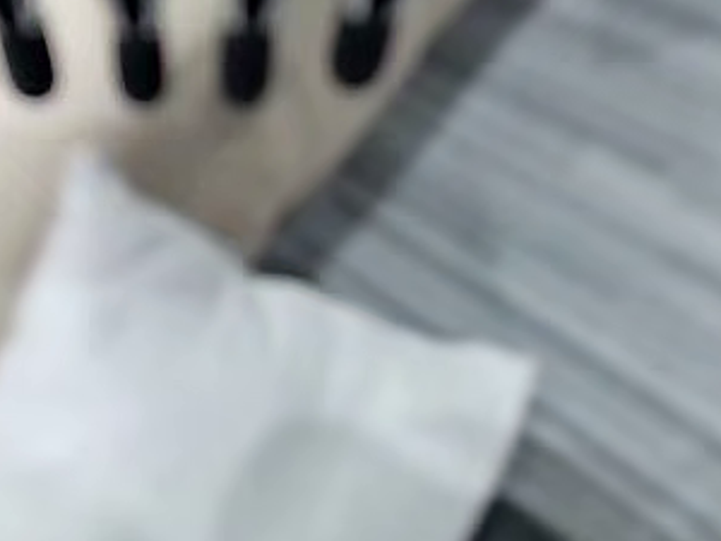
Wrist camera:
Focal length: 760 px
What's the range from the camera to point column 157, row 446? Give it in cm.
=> About 31.2 cm
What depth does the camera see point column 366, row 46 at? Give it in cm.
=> About 13.5 cm
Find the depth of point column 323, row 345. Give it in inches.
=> About 15.0 in
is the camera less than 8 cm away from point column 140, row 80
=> No
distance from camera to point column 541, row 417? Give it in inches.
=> About 21.8 in
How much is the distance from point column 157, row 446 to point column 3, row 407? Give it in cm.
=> About 6.5 cm
